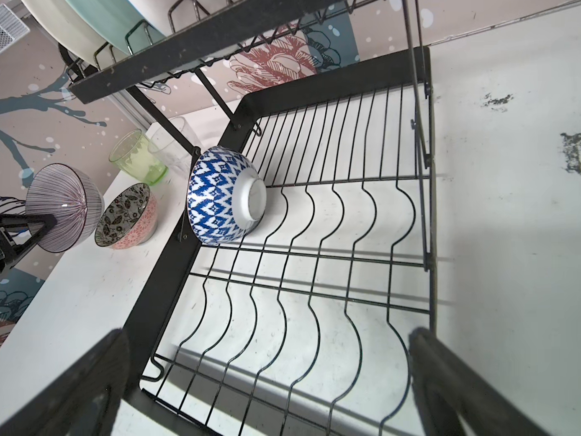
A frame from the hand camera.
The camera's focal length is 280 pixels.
[request] To blur out the leaf-patterned bowl at column 137, row 225 for privacy, which half of the image should I blur, right or left?
[reply] left
[request] If I pad the canvas so the leaf-patterned bowl at column 137, row 225 ends up centred, which side needs no padding, right or left?
[reply] right
